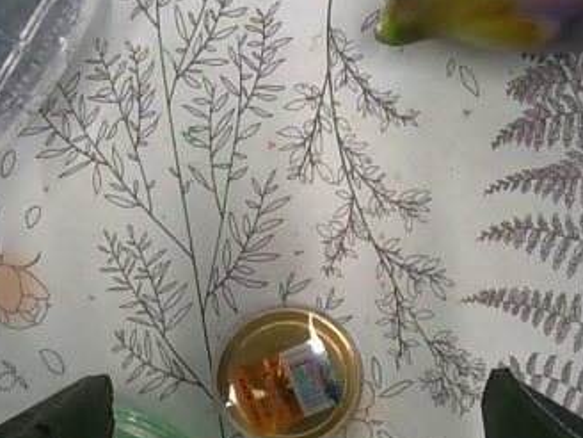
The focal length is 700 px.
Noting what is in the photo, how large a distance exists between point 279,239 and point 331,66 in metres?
0.048

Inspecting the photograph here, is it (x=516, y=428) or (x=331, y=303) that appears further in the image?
(x=331, y=303)

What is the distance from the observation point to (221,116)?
193 millimetres

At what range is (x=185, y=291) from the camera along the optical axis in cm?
19.0

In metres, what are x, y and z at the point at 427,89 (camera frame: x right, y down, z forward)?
(0.037, -0.035, 0.194)

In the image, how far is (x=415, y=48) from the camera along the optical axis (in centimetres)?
19.5

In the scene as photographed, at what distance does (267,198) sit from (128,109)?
44 millimetres

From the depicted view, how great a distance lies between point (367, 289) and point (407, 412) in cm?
3.6

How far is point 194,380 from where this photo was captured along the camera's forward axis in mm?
189

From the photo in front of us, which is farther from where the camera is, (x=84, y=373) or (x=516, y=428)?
(x=84, y=373)

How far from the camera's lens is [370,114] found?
194 mm

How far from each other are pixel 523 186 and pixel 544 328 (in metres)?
0.040

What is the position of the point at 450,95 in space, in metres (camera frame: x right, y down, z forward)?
(0.043, -0.033, 0.194)

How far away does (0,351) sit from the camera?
189 mm

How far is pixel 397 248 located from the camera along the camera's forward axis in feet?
0.630

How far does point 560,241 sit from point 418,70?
0.201 ft

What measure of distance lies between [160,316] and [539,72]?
0.404 ft

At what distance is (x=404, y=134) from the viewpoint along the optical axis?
7.62 inches

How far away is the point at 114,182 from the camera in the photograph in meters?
0.192

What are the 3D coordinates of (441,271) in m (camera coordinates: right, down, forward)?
(0.041, 0.015, 0.192)

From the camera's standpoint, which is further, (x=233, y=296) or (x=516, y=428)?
(x=233, y=296)
